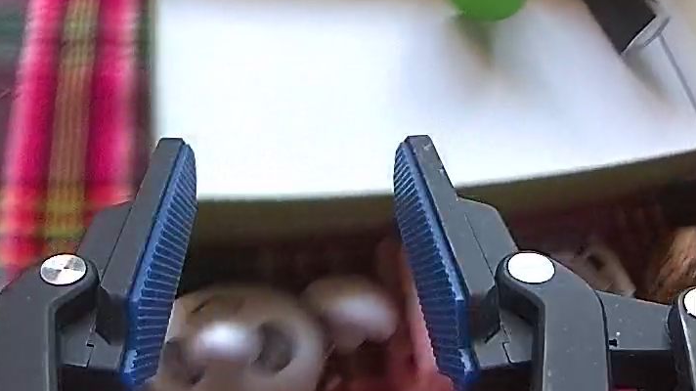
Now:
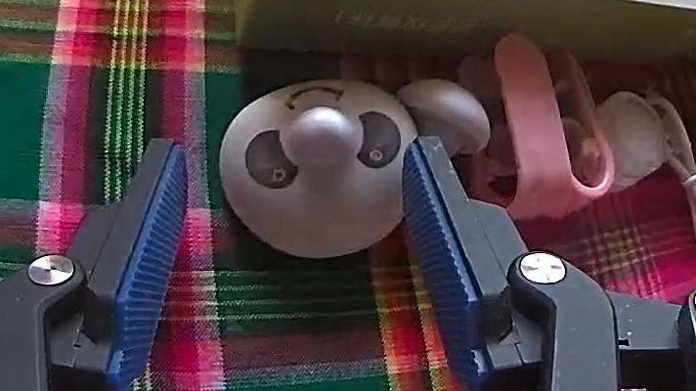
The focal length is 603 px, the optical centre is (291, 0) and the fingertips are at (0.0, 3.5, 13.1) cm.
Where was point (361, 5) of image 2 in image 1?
[261, 221]
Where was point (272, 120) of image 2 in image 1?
[181, 326]
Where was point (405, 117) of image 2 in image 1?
[306, 322]
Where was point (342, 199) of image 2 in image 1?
out of view
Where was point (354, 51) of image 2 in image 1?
[272, 243]
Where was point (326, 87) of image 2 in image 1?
[228, 296]
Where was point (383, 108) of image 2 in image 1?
[284, 314]
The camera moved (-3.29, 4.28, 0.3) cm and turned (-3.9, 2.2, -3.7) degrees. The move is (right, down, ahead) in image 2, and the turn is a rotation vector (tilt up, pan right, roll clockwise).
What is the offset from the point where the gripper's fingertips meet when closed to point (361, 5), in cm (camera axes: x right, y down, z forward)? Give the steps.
Match in image 1: (261, 221)
Lens distortion: small
With the camera's turn undone = (261, 221) rotated by (3.9, -2.2, 3.7) degrees = (226, 173)
Parallax in y = 173 - 5 = 168 px
Pixels from centre = 173 - 0 = 173 px
Depth = (focal length · move down - pixels from centre · move ahead) / parallax = (603 · 4.28 - 173 · 0.3) / 168 = (2580.84 - 51.9) / 168 = 2528.94 / 168 = 15.1 cm
Right of the camera = (x - centre x) · depth / focal length = (361 - 291) · 15.1 / 603 = 1.8 cm
Down from the camera = (y - centre y) · depth / focal length = (5 - 0) · 15.1 / 603 = 0.1 cm
Offset = (right, down, depth) - fingertips = (1.8, 0.1, 15.1) - (0.0, 3.5, 13.1) = (1.8, -3.4, 2.0) cm
Would the fingertips close on that exact spot? no
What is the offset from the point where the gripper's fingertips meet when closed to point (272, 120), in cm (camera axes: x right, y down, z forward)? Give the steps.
Match in image 1: (181, 326)
Lens distortion: too large to triangulate
Estimated depth ≈ 12.9 cm
Right of the camera = (x - centre x) · depth / focal length = (272 - 291) · 12.9 / 603 = -0.4 cm
Down from the camera = (y - centre y) · depth / focal length = (120 - 0) · 12.9 / 603 = 2.6 cm
Offset = (right, down, depth) - fingertips = (-0.4, 2.6, 12.9) - (0.0, 3.5, 13.1) = (-0.4, -0.9, -0.2) cm
Would the fingertips close on that exact spot? yes
